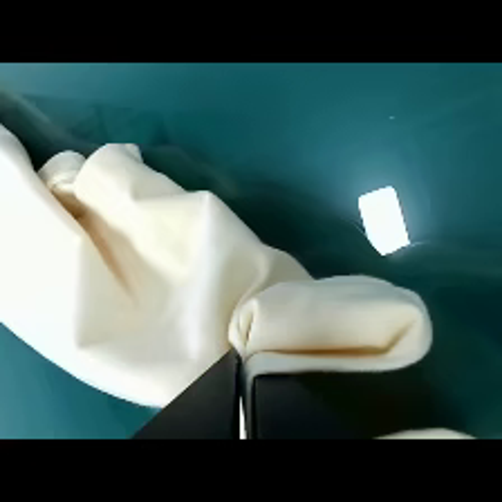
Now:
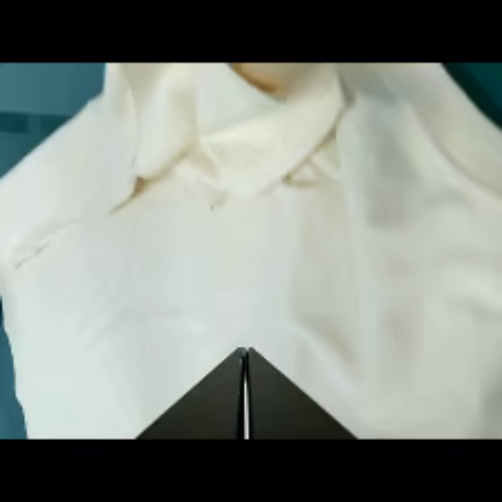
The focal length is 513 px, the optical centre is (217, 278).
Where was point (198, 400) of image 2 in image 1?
on the gripper
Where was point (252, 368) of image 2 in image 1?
on the gripper
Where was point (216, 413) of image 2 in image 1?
on the gripper
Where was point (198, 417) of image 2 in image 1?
on the gripper
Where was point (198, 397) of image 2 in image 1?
on the gripper
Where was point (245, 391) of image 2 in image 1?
on the gripper
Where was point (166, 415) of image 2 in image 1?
on the gripper
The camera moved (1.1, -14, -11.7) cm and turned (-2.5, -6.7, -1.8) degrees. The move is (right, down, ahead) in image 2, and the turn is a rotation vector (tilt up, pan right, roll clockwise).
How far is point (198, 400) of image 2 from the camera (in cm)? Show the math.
Match in image 1: it moves with the camera, so can't triangulate
Depth ≈ 12.5 cm
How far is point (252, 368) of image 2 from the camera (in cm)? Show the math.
Match in image 1: it moves with the camera, so can't triangulate
Depth ≈ 14.5 cm
